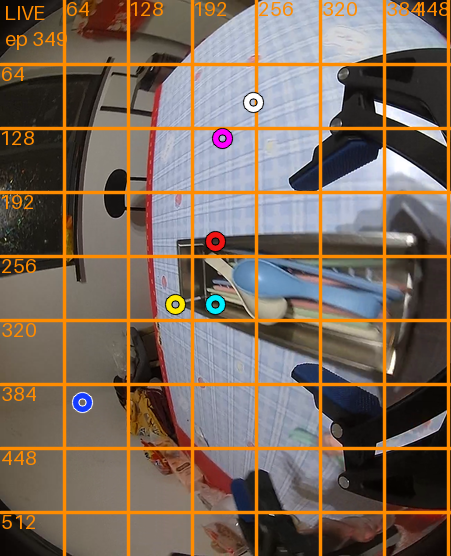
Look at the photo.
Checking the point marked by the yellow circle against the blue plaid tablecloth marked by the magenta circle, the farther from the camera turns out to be the point marked by the yellow circle.
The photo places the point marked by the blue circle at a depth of 37 inches.
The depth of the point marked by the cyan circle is 11 inches.
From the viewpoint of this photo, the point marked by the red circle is 9 inches away.
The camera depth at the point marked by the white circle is 8 inches.
